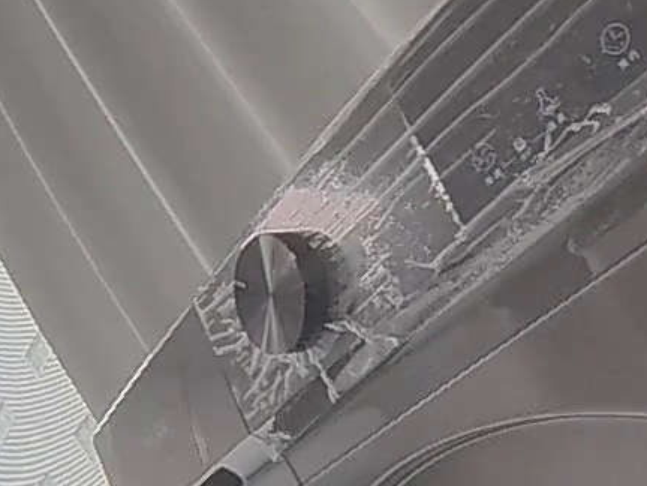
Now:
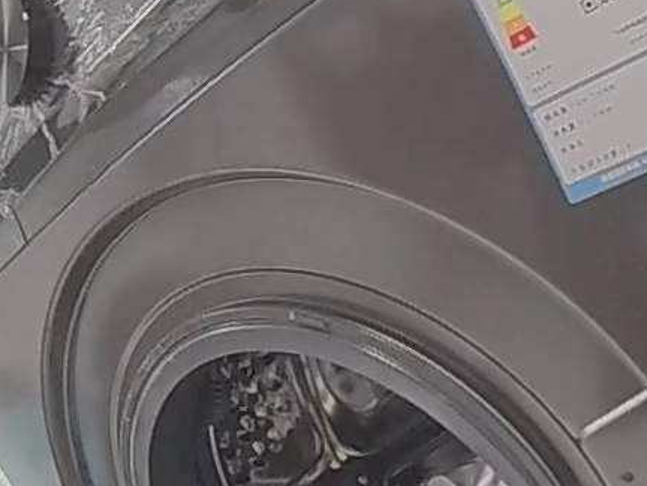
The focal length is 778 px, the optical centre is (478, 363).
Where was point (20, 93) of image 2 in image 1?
[294, 340]
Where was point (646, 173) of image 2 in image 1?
out of view
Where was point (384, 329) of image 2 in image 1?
out of view
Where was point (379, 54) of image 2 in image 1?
out of view
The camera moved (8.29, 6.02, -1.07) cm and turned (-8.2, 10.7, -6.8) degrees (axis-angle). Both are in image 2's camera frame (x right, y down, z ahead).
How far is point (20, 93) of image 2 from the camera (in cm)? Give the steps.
In image 1: (294, 340)
Lens distortion: too large to triangulate
Depth ≈ 34.2 cm
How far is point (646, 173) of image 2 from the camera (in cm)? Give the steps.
In image 1: out of view, so can't triangulate
Depth ≈ 25.8 cm
